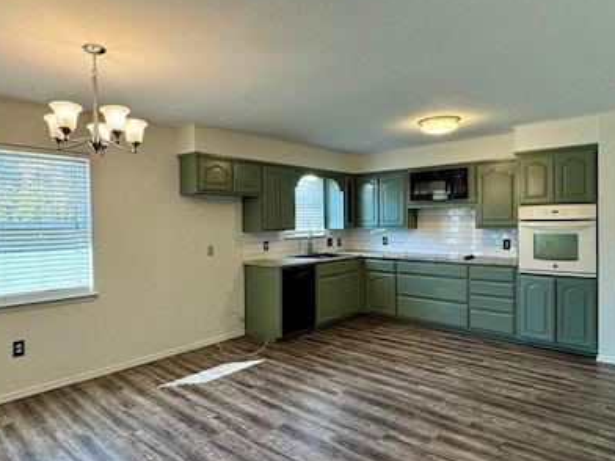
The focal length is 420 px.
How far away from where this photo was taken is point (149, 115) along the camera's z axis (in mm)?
3842

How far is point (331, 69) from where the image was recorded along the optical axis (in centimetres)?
282

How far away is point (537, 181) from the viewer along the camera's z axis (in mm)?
4635

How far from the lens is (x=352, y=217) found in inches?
256

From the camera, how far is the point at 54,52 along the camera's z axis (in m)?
2.36

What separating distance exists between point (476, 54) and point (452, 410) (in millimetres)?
2448

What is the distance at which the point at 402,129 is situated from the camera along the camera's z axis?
470cm

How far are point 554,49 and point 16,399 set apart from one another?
4.58 metres

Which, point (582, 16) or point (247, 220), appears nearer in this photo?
point (582, 16)

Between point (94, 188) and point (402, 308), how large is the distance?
4.00m

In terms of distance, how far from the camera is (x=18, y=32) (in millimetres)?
2100

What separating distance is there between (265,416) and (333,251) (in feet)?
12.2

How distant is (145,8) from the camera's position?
6.33 feet

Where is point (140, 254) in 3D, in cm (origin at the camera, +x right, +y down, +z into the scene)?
(-169, 24, 410)

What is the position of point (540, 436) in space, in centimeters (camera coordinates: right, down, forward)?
(147, 131, 277)

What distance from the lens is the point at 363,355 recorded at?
441cm

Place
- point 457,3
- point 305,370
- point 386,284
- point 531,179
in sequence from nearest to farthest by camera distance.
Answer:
point 457,3, point 305,370, point 531,179, point 386,284

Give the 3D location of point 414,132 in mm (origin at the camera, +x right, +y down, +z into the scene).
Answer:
(1211, -1126, 4883)

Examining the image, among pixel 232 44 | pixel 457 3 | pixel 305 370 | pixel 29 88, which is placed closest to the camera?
pixel 457 3

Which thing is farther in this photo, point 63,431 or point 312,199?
point 312,199

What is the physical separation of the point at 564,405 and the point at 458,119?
2641 millimetres

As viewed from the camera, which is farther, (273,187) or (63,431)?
(273,187)

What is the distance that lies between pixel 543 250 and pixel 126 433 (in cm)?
425
